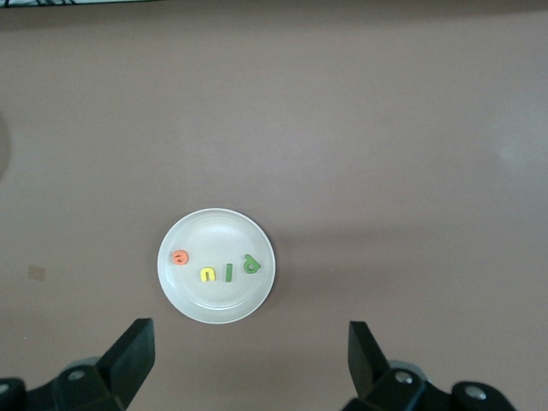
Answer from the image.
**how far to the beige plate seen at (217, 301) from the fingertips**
Around 439 millimeters.

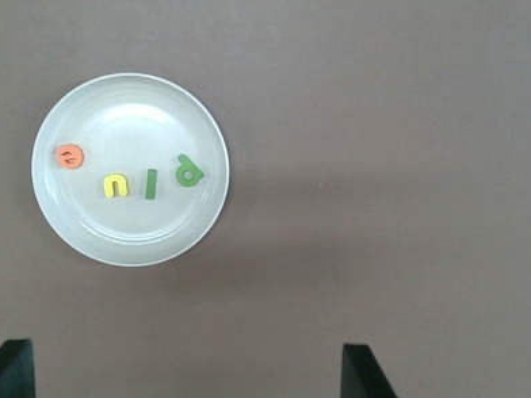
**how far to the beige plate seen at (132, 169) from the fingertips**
Around 399 millimeters.

